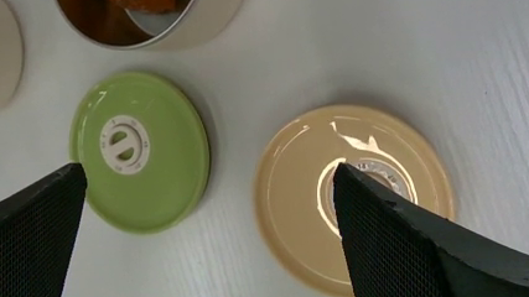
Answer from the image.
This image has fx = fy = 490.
<question>gripper needs to line up with the tan lid at pixel (294, 189). which way should it move sideways, left or right?</question>
<answer>right</answer>
<question>In the frame, is the green lid at pixel (136, 136) to the right or to the left of the tan lid at pixel (294, 189)?</question>
<answer>left</answer>
<question>As the frame is displayed, does the green lid at pixel (136, 136) sit down or up from the tan lid at pixel (294, 189)?</question>
<answer>up</answer>
